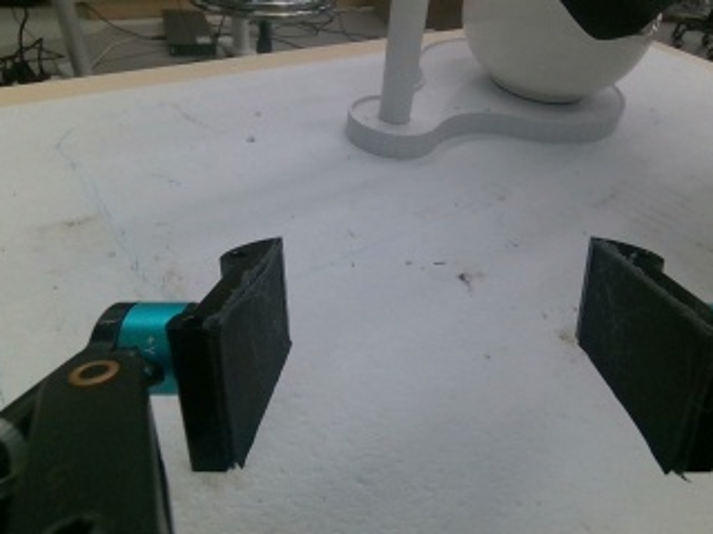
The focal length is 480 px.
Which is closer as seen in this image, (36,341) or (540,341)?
(36,341)

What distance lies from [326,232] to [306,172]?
2.10 inches

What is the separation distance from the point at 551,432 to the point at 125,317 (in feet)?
0.463

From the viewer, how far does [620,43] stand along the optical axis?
291mm

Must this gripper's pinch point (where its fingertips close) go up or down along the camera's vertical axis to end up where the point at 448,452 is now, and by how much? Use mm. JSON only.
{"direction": "down", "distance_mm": 54}

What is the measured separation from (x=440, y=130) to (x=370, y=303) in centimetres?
15.6

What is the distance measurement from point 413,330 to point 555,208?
134 mm

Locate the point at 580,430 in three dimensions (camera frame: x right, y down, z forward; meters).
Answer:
(0.079, 0.058, 0.164)

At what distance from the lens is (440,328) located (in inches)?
7.64

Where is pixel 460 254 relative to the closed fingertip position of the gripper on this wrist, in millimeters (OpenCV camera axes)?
(32, -12, 119)

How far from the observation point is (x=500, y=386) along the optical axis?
0.176 metres

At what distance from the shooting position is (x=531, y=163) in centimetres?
30.7

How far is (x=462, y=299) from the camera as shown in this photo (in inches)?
8.18

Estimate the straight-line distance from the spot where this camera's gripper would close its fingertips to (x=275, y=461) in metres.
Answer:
0.077

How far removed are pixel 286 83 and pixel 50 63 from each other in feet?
5.238

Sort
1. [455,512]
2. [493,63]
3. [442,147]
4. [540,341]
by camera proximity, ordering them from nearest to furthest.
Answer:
[455,512] → [540,341] → [442,147] → [493,63]

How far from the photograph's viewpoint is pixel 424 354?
183 millimetres

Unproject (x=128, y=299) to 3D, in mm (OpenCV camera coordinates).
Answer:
(-86, 12, 190)

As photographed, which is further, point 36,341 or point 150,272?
point 150,272

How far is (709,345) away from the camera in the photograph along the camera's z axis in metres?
0.069

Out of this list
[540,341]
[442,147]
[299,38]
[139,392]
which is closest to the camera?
[139,392]

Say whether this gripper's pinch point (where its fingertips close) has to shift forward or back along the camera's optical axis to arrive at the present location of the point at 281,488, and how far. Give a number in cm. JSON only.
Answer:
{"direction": "forward", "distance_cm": 3.0}

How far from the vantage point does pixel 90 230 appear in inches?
8.53

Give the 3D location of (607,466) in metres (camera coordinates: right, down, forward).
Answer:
(0.084, 0.067, 0.155)

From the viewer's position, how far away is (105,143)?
27.1 centimetres
